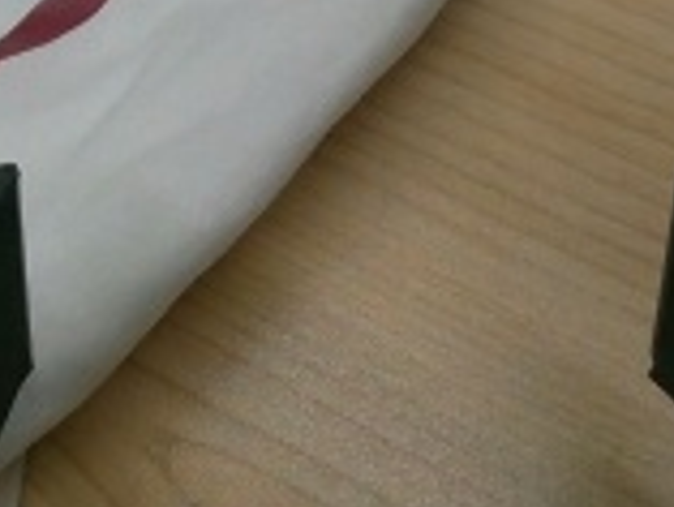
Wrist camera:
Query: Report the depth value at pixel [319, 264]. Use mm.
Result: That's 139 mm.
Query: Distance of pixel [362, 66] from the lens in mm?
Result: I'd say 151 mm.
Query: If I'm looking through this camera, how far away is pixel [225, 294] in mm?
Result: 137 mm, roughly.
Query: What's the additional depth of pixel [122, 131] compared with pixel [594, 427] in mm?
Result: It's 21 mm deeper.
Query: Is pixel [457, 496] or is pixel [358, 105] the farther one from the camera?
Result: Pixel [358, 105], it's more distant.
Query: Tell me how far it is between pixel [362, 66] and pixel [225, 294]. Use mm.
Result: 44 mm or so.
